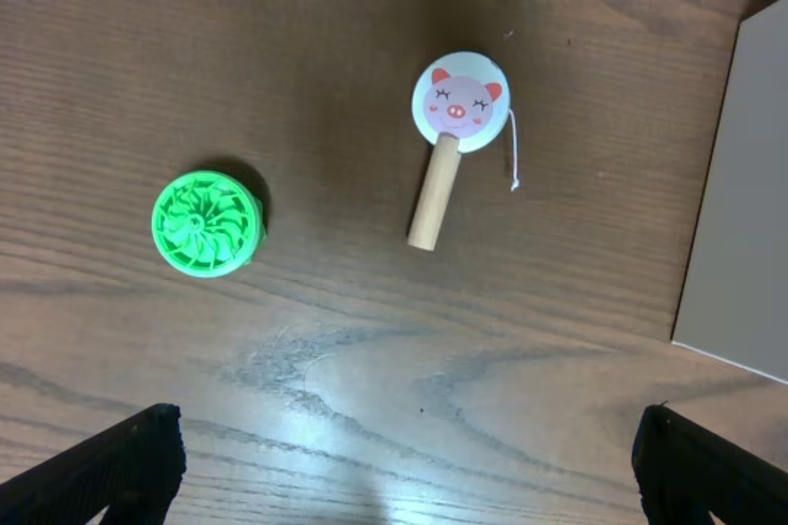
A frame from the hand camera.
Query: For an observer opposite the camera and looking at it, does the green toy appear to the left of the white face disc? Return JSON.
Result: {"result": "no"}
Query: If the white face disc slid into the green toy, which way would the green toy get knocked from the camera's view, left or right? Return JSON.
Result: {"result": "left"}
